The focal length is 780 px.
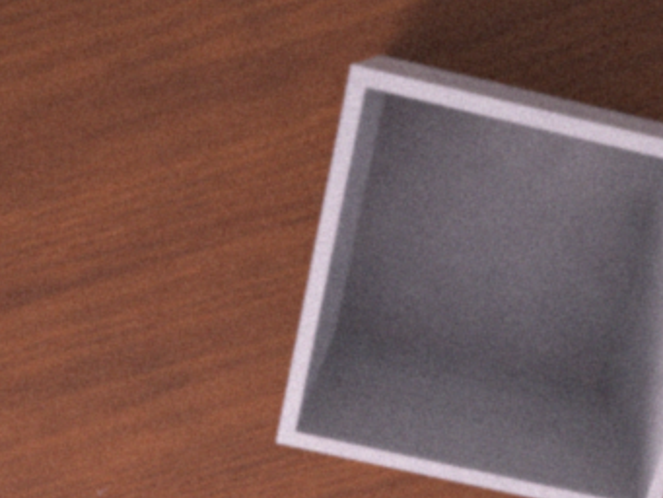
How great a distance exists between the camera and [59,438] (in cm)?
29.8

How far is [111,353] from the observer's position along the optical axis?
0.938 feet

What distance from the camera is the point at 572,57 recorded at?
0.770ft

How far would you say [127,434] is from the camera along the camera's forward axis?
294 millimetres

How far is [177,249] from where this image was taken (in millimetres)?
272

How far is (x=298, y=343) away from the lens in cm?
19.4

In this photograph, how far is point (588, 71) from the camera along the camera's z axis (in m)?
0.235

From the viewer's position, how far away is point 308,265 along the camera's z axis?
266mm

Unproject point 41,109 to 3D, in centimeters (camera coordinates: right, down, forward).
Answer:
(-9.1, -4.5, 26.6)

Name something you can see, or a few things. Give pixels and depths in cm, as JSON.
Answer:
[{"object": "bin", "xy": [516, 288], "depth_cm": 25.4}]
